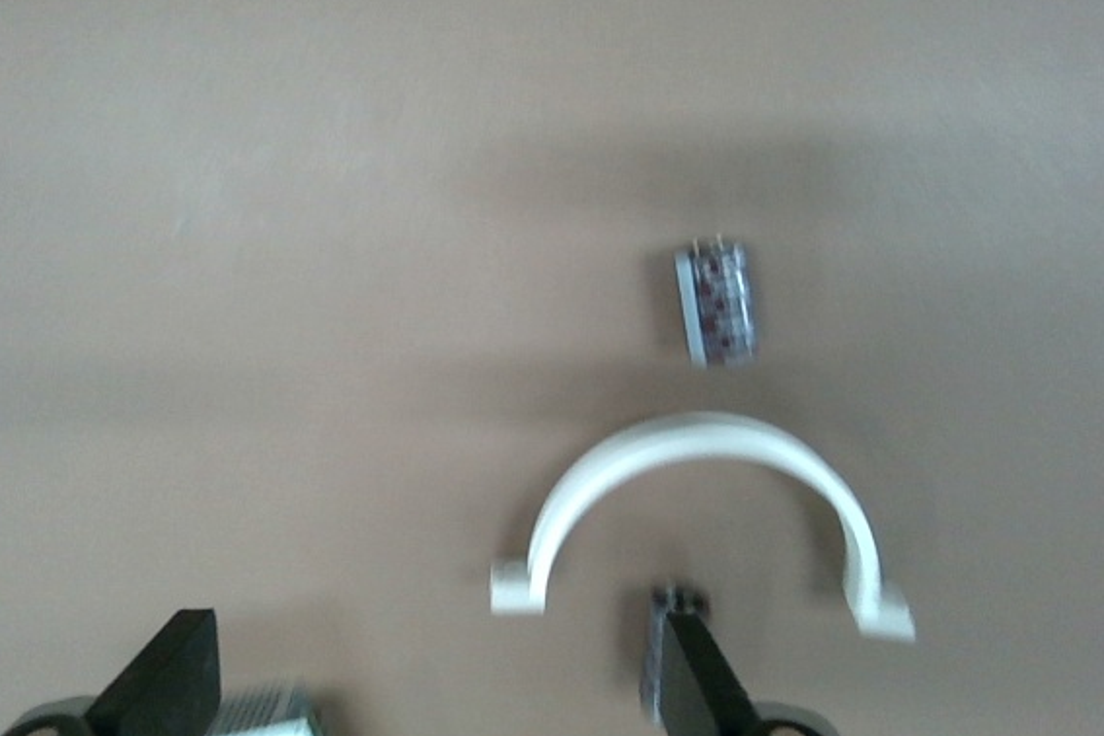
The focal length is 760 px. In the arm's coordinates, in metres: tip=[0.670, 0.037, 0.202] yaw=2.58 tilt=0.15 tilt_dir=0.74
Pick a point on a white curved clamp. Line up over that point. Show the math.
White curved clamp: pixel (696, 437)
Spot straight below the gripper: (481, 403)
Error right in the image ~ 0.097 m
Error up in the image ~ -0.009 m
Image right, in the arm's axes = (cos(yaw), sin(yaw)) = (cos(2.58), sin(2.58)) = (-0.846, 0.533)
Image up, in the arm's axes = (-sin(yaw), cos(yaw)) = (-0.533, -0.846)
Move = error right * image right + error up * image up = 0.097 * (-0.846, 0.533) + (-0.009) * (-0.533, -0.846) = (-0.077, 0.059) m
Target = tip + move = (0.670, 0.037) + (-0.077, 0.059) = (0.593, 0.096) m
Length of the move = sqrt((-0.077)**2 + 0.059**2) = 0.097 m
Lined up before the move (within 0.02 m)? 0.097 >= 0.02, so no
